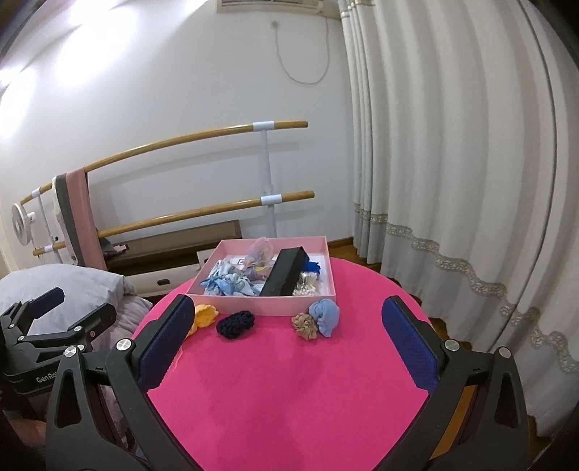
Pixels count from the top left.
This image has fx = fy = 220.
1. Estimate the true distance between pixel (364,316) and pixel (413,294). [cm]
118.3 cm
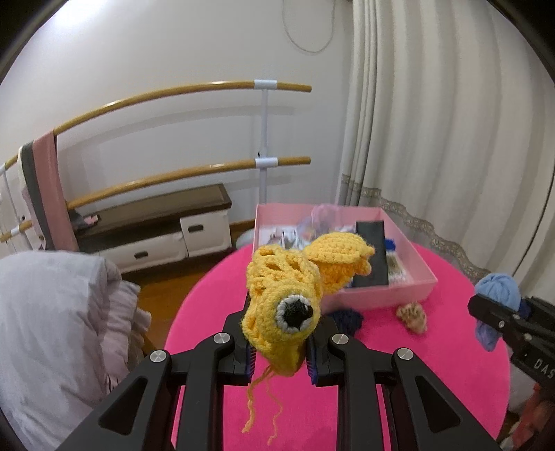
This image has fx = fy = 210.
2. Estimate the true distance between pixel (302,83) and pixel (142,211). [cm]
141.0 cm
